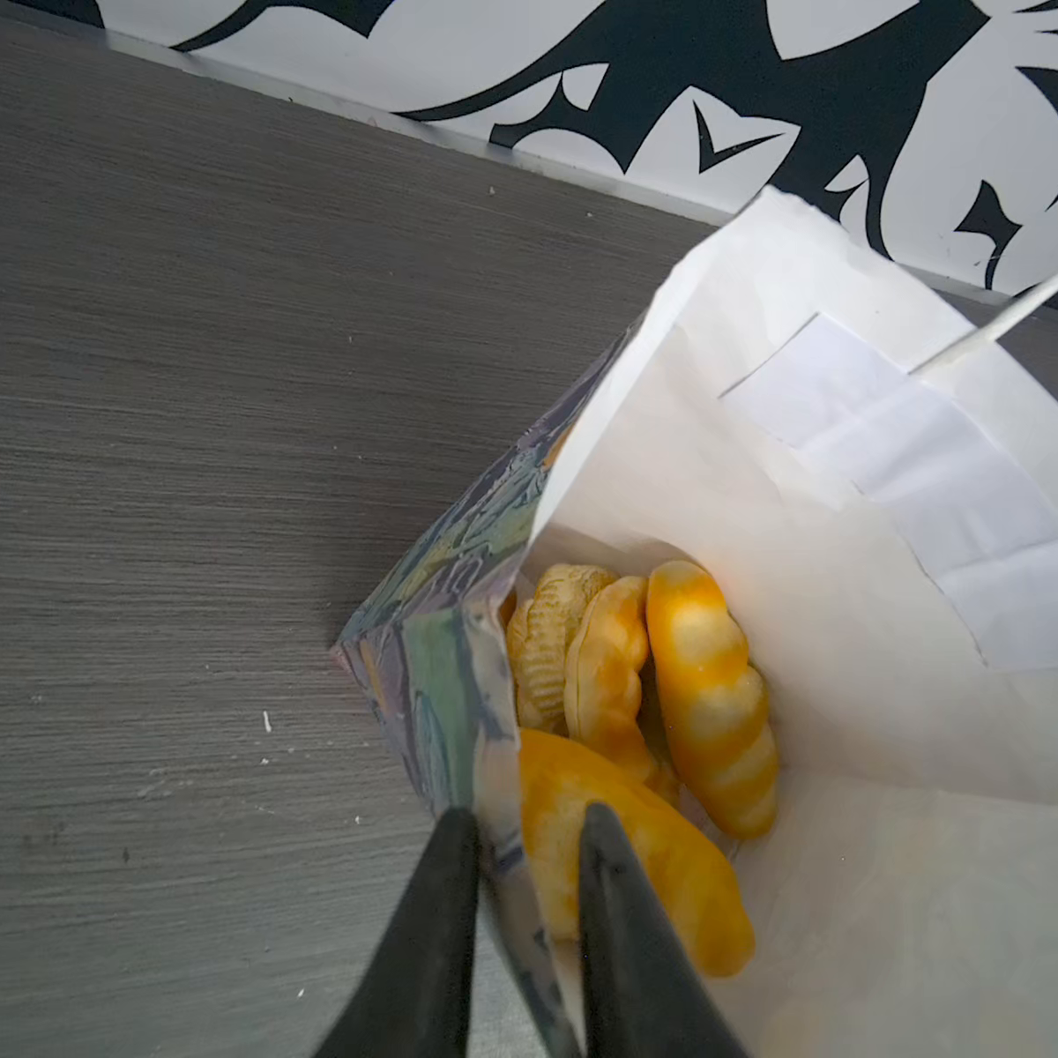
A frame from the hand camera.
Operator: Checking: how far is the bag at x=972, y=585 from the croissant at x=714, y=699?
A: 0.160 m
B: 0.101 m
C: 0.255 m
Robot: B
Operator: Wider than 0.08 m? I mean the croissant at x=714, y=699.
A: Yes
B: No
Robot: B
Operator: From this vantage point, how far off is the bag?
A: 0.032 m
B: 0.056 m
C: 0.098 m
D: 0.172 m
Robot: D
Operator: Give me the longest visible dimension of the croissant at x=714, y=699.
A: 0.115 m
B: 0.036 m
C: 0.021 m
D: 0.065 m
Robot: A
